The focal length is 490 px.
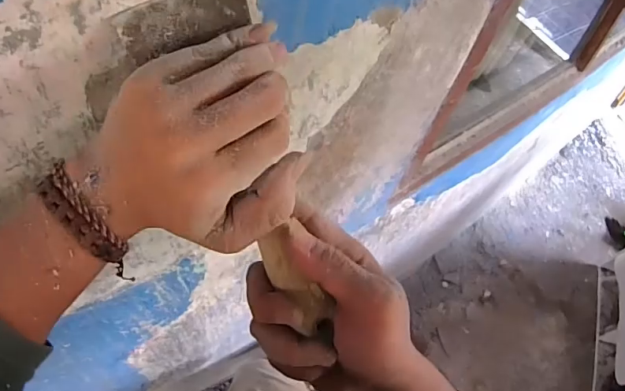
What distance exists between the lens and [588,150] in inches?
79.79

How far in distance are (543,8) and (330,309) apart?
10.423ft

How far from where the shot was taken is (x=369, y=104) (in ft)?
1.438

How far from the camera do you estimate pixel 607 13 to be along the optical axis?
86.8 cm

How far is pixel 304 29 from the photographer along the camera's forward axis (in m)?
0.298

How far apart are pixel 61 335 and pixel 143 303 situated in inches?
3.93

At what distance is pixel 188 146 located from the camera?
186 mm

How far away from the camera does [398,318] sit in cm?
24.0

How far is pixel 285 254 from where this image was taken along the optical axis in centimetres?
24.3

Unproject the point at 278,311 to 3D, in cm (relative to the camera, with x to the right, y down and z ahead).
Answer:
(-1.6, 5.9, 24.1)

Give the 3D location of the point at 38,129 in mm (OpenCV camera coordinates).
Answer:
(-146, -30, 230)

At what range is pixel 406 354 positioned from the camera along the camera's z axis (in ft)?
0.835

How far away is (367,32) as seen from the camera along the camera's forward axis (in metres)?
0.345

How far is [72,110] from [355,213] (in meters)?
0.491

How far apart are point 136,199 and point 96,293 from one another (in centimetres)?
24.2

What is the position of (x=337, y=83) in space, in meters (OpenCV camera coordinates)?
(0.020, -0.087, 0.375)
